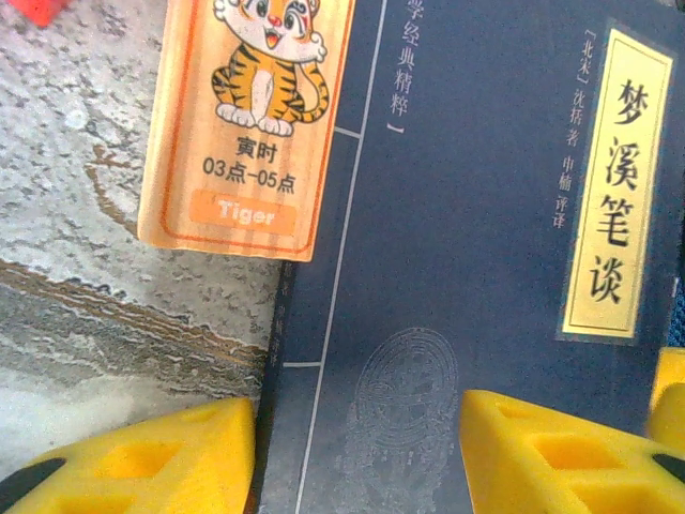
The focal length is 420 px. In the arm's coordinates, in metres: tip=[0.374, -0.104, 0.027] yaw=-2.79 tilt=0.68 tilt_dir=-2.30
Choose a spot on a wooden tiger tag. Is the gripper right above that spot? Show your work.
Wooden tiger tag: at (247, 119)
Going straight down, the gripper lands at: (345, 409)
Error right in the picture ≈ -0.024 m
Error up in the picture ≈ 0.060 m
Picture right, in the arm's axes = (cos(yaw), sin(yaw)) = (cos(-2.79), sin(-2.79)) = (-0.939, -0.344)
Picture up, in the arm's axes = (-sin(yaw), cos(yaw)) = (0.344, -0.939)
Move = error right × picture right + error up × picture up = -0.024 × (-0.939, -0.344) + 0.060 × (0.344, -0.939) = (0.043, -0.048) m
Goal = tip + move = (0.374, -0.104) + (0.043, -0.048) = (0.417, -0.152) m
Distance to move = √(0.043² + (-0.048)²) = 0.064 m
Lined up (within 0.02 m)? 0.064 ≥ 0.02, so no
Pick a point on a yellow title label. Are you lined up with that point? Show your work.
Yellow title label: at (621, 182)
Going straight down, the gripper lands at: (345, 409)
Error right in the picture ≈ 0.095 m
Error up in the picture ≈ 0.052 m
Picture right, in the arm's axes = (cos(yaw), sin(yaw)) = (cos(-2.79), sin(-2.79)) = (-0.939, -0.344)
Picture up, in the arm's axes = (-sin(yaw), cos(yaw)) = (0.344, -0.939)
Move = error right × picture right + error up × picture up = 0.095 × (-0.939, -0.344) + 0.052 × (0.344, -0.939) = (-0.071, -0.082) m
Goal = tip + move = (0.374, -0.104) + (-0.071, -0.082) = (0.303, -0.186) m
Distance to move = √((-0.071)² + (-0.082)²) = 0.108 m
Lined up (within 0.02 m)? 0.108 ≥ 0.02, so no
